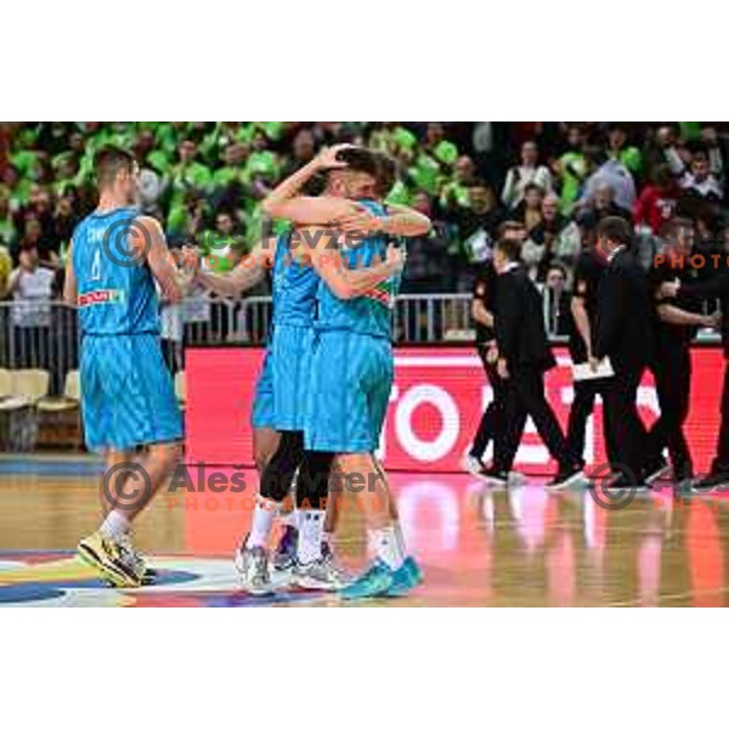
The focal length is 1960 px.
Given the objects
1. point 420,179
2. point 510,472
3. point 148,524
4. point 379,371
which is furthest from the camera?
point 420,179

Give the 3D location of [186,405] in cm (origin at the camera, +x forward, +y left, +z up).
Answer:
(1920, 174, -40)

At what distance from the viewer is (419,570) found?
9.65 metres

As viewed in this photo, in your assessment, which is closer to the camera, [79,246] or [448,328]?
[79,246]

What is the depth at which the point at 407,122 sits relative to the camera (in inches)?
792

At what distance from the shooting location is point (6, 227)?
2281 cm

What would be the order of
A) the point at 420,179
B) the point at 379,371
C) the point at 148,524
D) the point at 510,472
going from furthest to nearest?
the point at 420,179 → the point at 510,472 → the point at 148,524 → the point at 379,371

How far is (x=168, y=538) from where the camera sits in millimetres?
12000

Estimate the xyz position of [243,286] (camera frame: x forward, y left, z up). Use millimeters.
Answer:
(9672, 596, 386)

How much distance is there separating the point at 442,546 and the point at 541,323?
15.9 feet

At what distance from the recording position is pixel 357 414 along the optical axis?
8711mm

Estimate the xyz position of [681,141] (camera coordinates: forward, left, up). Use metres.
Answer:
(18.77, -3.03, 2.13)

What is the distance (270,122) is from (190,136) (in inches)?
55.0

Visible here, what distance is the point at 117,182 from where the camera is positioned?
9383mm

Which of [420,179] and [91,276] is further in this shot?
[420,179]

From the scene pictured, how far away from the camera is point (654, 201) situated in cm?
1833

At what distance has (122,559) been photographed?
9.27m

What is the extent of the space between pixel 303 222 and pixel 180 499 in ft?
22.5

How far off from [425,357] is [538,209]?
206cm

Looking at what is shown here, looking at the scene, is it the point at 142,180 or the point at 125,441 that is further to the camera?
the point at 142,180

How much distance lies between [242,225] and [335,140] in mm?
1344

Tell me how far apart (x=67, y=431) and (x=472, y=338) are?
18.6ft

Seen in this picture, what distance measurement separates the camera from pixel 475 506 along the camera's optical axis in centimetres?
1410
